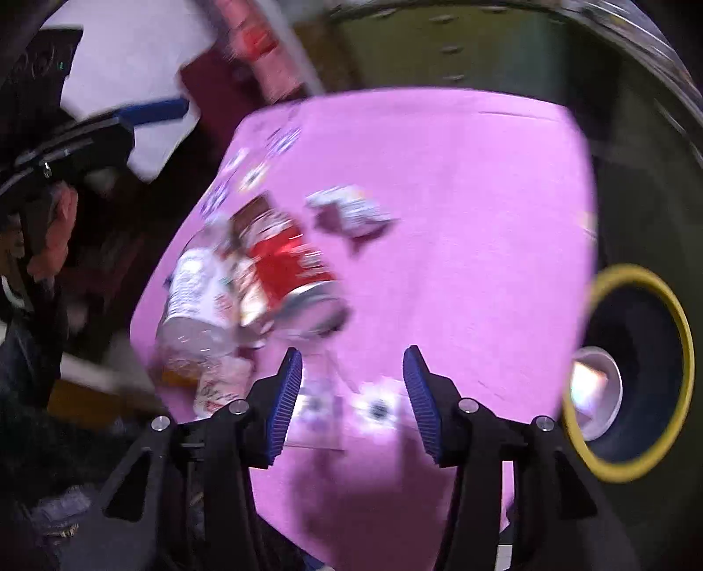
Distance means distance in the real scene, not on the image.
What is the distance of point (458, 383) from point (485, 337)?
0.042m

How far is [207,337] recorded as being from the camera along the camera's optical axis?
0.610ft

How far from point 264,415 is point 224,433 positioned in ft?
0.050

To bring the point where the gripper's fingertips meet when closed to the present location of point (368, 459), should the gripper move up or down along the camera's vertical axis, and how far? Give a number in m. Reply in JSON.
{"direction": "down", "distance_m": 0.097}

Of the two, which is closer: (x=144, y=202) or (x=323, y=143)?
(x=323, y=143)

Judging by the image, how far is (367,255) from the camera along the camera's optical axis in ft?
0.853

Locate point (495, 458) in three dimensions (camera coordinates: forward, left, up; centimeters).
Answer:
(5.2, -3.8, -4.3)

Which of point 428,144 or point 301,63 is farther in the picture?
point 301,63

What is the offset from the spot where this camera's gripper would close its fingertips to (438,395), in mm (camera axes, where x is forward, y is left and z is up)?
(-46, -29, 1)

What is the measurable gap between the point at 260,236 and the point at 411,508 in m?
0.258

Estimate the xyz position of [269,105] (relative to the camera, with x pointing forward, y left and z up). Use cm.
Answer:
(123.6, 45.5, 105.6)

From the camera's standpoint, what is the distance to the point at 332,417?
208mm

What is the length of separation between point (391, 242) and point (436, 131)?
0.178 m

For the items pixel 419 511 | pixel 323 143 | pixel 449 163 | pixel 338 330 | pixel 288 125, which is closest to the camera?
pixel 419 511

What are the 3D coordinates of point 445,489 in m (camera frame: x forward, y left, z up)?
(0.153, -0.073, -0.150)

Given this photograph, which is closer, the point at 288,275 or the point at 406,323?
the point at 288,275

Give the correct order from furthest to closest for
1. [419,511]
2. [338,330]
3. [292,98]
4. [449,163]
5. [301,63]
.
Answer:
[292,98]
[301,63]
[449,163]
[338,330]
[419,511]

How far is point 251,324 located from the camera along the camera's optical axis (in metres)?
0.237

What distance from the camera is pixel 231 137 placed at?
3.779ft

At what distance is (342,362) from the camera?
0.226 metres

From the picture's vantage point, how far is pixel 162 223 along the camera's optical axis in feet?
4.506

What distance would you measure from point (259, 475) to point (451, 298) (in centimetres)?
24.2

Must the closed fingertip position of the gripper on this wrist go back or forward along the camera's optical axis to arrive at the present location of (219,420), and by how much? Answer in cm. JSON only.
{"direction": "back", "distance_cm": 6.1}

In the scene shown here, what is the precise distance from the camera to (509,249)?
0.691ft

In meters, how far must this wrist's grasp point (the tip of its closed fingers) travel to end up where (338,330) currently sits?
0.110

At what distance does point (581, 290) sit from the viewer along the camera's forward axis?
17.1 cm

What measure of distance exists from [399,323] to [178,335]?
0.179m
